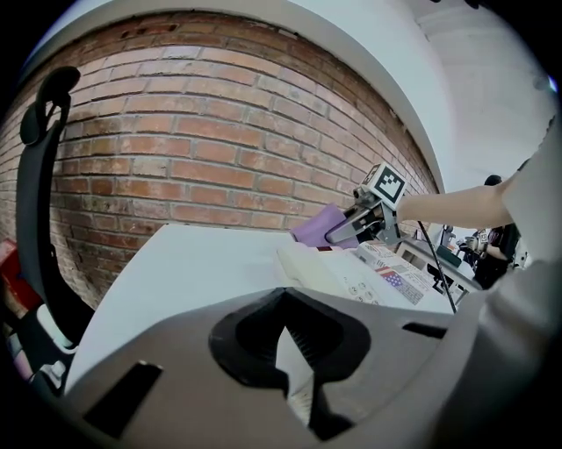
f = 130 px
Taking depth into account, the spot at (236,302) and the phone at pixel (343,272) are 192 millimeters apart.
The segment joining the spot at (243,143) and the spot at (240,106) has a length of 106 millimeters.
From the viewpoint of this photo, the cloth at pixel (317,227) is 268 millimeters away.
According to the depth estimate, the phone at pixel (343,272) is 210 millimeters from the camera.
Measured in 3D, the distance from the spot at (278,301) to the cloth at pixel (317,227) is 198 millimeters.
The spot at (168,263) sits 198 millimeters from the camera.
